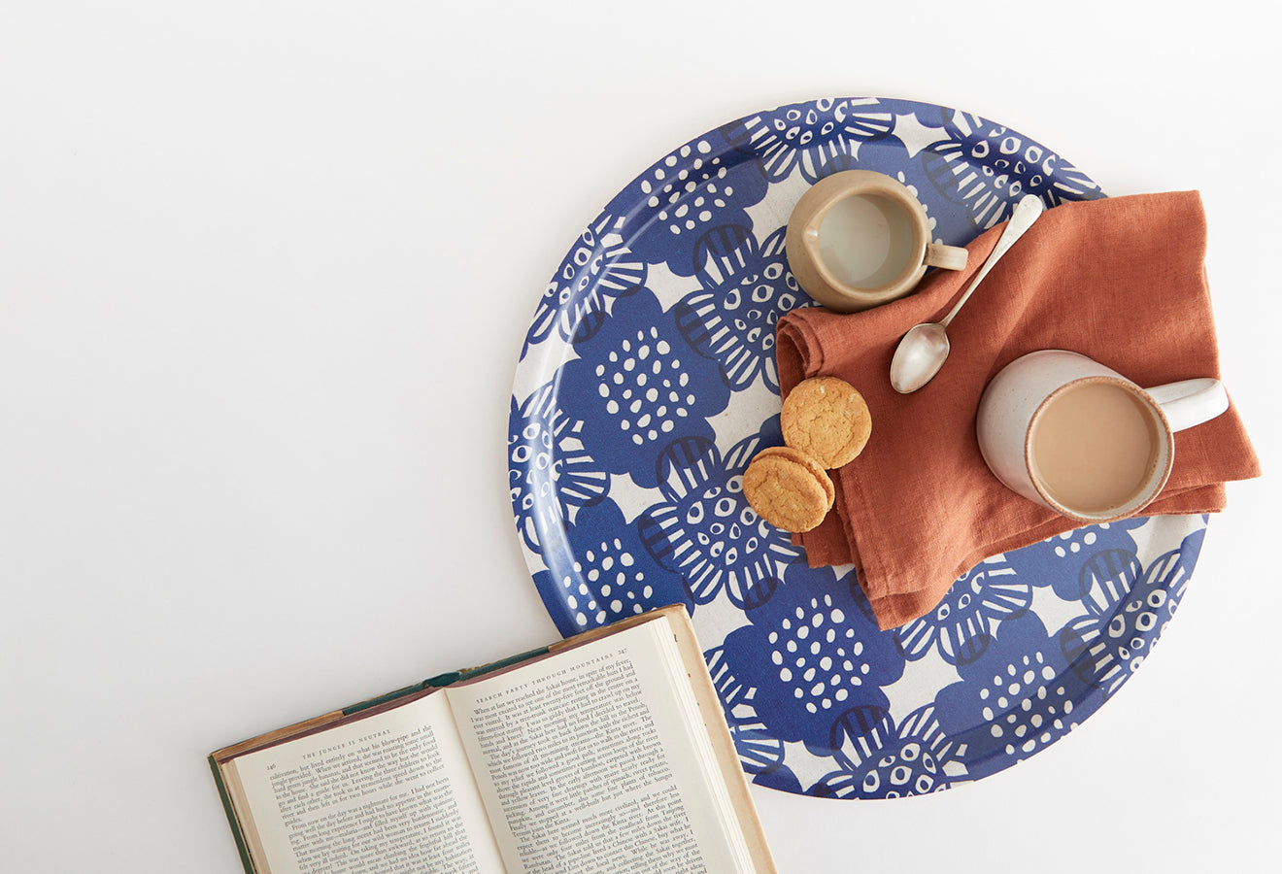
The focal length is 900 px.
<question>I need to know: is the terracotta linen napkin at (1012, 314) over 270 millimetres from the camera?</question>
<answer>Yes.</answer>
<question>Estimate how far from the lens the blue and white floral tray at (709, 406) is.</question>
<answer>Around 519 millimetres.</answer>
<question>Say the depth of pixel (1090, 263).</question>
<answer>Estimated at 492 millimetres.</answer>
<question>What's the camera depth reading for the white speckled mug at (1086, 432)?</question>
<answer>Roughly 454 millimetres from the viewpoint.</answer>
